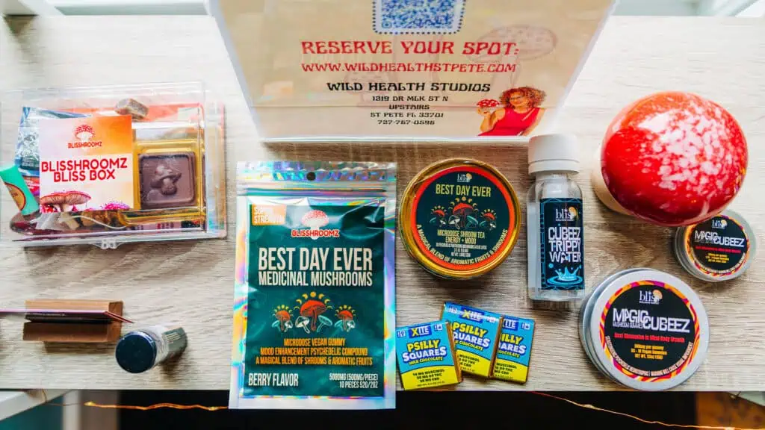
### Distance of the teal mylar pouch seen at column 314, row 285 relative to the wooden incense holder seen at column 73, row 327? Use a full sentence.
The distance from the wooden incense holder seen at column 73, row 327 to the teal mylar pouch seen at column 314, row 285 is 15.7cm.

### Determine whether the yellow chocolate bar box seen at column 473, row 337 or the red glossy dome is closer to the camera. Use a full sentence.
Of the yellow chocolate bar box seen at column 473, row 337 and the red glossy dome, the camera is closer to the red glossy dome.

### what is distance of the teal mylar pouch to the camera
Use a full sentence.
In this image, the depth of the teal mylar pouch is roughly 35.4cm.

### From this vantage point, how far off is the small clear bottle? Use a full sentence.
The small clear bottle sits 33.4cm from the camera.

